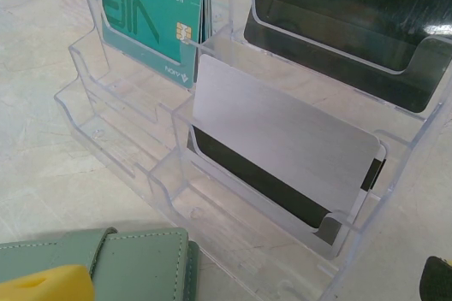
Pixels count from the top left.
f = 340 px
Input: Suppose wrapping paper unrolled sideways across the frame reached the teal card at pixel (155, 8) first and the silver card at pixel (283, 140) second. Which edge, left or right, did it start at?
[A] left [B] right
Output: A
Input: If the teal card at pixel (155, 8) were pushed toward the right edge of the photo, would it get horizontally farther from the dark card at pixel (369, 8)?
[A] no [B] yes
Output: A
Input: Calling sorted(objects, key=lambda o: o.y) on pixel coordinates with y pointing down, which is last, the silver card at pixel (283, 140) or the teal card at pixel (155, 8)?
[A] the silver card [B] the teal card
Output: A
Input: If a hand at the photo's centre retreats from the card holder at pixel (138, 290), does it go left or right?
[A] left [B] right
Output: B
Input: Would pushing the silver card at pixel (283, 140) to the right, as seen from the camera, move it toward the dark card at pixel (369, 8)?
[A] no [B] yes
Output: B
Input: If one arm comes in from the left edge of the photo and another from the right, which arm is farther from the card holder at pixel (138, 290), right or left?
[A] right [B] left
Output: A
